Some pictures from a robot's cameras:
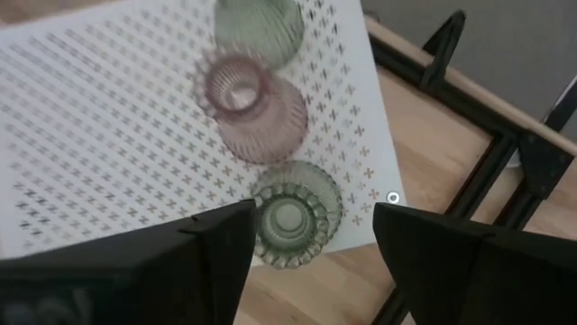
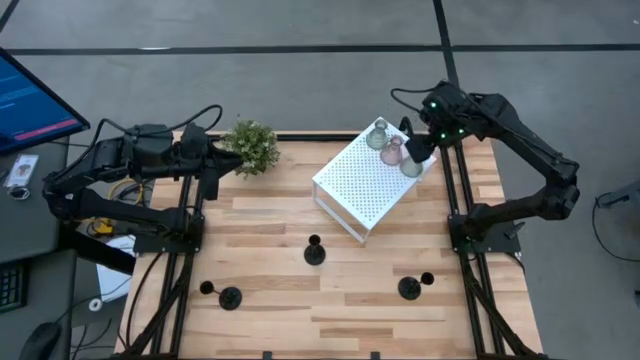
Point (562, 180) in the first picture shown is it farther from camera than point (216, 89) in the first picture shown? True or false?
True.
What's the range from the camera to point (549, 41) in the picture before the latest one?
Roughly 45.9 in.
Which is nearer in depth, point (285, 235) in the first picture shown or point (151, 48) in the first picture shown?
Point (285, 235) in the first picture shown.
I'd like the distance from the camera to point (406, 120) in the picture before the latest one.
Roughly 14.5 in.
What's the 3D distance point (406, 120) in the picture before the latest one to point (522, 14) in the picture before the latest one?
Roughly 49.8 in.
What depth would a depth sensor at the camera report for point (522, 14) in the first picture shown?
Roughly 46.5 in.
